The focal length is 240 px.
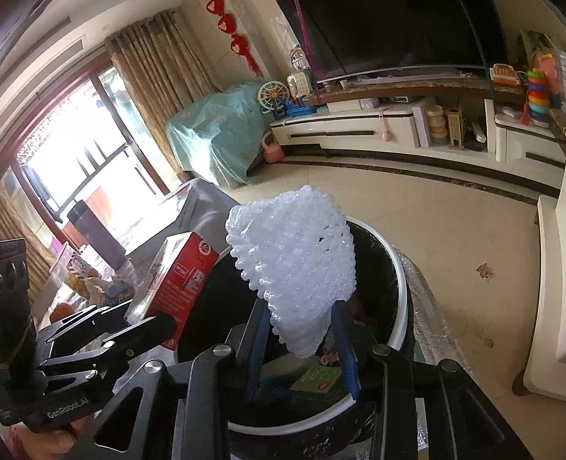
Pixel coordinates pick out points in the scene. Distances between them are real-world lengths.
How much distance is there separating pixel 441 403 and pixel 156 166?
265.7 centimetres

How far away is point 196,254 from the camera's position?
15.0cm

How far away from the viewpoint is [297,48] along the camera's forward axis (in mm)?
1290

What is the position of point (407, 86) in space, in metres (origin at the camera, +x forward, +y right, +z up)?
(0.794, 0.532, 0.646)

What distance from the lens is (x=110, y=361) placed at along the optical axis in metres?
0.07

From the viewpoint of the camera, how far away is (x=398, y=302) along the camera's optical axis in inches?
4.72

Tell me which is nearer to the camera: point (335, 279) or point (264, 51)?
point (335, 279)

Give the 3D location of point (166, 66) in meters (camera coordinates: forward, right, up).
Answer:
(1.726, -1.175, 1.641)

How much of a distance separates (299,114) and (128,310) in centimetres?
156.2

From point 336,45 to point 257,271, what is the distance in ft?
4.57

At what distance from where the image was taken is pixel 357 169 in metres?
1.23

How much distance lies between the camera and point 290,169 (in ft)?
5.20

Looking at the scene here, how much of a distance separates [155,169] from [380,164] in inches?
84.93

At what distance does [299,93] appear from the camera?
4.567 feet

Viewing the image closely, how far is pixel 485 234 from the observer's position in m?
0.58

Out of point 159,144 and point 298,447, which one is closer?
point 298,447

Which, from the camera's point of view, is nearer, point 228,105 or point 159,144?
point 228,105
